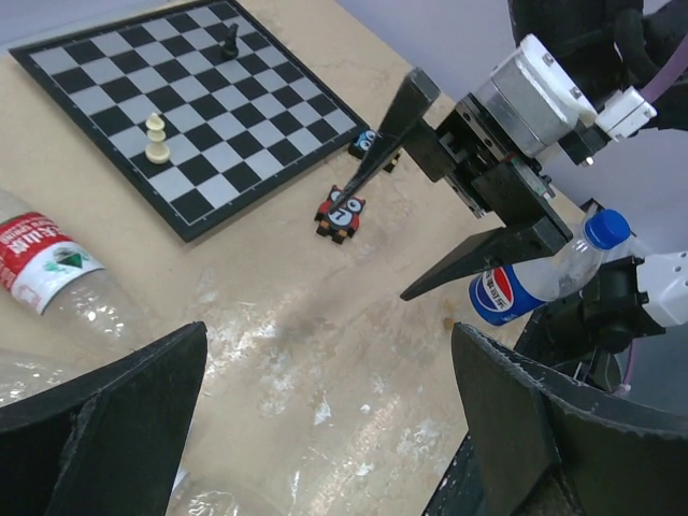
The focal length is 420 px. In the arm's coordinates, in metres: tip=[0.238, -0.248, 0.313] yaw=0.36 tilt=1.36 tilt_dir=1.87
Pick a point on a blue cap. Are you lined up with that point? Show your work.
Blue cap: at (608, 228)
Going straight down, the gripper lands at: (247, 434)
Offset right in the image: about 0.247 m
Offset up in the image: about 0.135 m
Image right, in the arm's axes = (cos(yaw), sin(yaw)) = (cos(0.36), sin(0.36)) = (0.936, 0.352)
Image up, in the arm's axes = (-sin(yaw), cos(yaw)) = (-0.352, 0.936)
Move = offset right * image right + offset up * image up = 0.247 * (0.936, 0.352) + 0.135 * (-0.352, 0.936) = (0.184, 0.213) m
Target = tip + move = (0.238, -0.248) + (0.184, 0.213) = (0.422, -0.035) m
Length of the move = sqrt(0.184^2 + 0.213^2) = 0.281 m
Lined up (within 0.02 m)? 0.281 >= 0.02, so no
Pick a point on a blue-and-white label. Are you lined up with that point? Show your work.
Blue-and-white label: at (516, 285)
Going straight down, the gripper lands at: (247, 434)
Offset right in the image: about 0.231 m
Offset up in the image: about 0.129 m
Image right, in the arm's axes = (cos(yaw), sin(yaw)) = (cos(0.36), sin(0.36)) = (0.936, 0.352)
Image up, in the arm's axes = (-sin(yaw), cos(yaw)) = (-0.352, 0.936)
Move = offset right * image right + offset up * image up = 0.231 * (0.936, 0.352) + 0.129 * (-0.352, 0.936) = (0.171, 0.202) m
Target = tip + move = (0.238, -0.248) + (0.171, 0.202) = (0.409, -0.046) m
Length of the move = sqrt(0.171^2 + 0.202^2) = 0.265 m
Lined up (within 0.02 m)? 0.265 >= 0.02, so no
